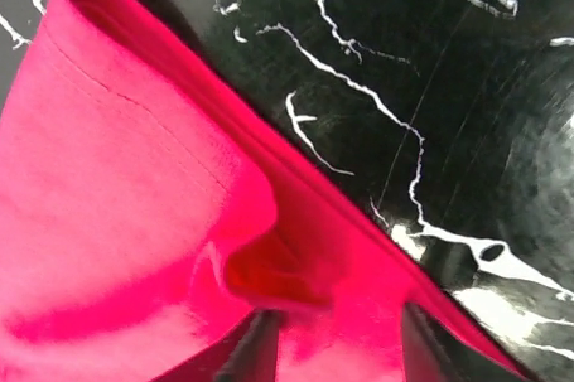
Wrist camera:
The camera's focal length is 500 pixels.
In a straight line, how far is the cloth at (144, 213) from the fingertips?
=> 2.8 in
